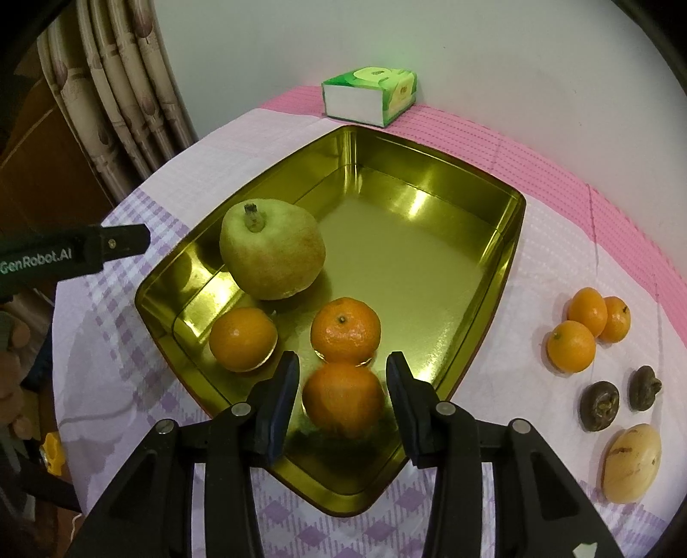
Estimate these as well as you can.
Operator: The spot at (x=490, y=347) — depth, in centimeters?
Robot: 15.2 centimeters
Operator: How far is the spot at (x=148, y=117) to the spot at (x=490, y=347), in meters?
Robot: 1.156 meters
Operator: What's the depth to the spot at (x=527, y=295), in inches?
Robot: 6.7 inches
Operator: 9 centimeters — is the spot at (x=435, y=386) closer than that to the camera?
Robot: no
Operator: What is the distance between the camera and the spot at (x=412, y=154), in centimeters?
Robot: 20.3 centimeters
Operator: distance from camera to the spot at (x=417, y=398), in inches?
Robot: 3.3 inches
